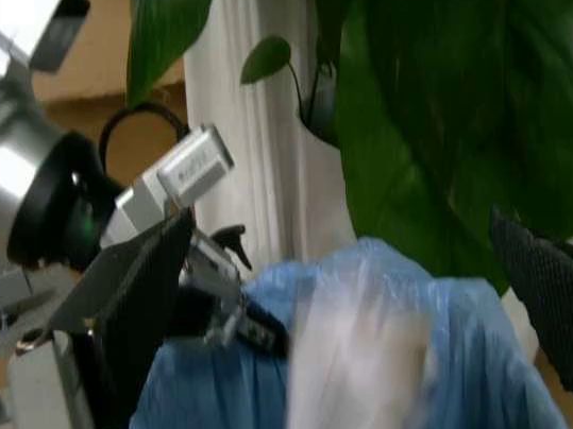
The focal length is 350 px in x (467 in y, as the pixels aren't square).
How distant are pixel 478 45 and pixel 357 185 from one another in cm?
11.2

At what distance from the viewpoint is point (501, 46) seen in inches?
7.05

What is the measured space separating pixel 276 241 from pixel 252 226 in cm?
5.9

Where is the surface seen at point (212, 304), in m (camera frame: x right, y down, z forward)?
(-0.046, 0.042, 0.215)

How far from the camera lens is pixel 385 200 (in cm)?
26.2

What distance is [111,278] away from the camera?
0.083 meters

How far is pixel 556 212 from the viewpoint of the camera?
6.51 inches

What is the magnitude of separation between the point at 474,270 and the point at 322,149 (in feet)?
0.647

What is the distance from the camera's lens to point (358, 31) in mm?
249

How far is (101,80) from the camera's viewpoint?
696mm

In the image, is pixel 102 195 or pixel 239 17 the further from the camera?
pixel 239 17

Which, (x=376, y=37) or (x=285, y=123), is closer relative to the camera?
(x=376, y=37)

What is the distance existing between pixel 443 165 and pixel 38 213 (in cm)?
23.7

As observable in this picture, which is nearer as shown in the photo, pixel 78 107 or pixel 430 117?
pixel 430 117

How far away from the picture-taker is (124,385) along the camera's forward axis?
0.077 metres

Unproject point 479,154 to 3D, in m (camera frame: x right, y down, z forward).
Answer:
(0.116, -0.027, 0.199)

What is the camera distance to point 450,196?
226 mm

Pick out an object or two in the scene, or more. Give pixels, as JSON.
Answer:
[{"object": "blue bag", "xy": [466, 380]}]
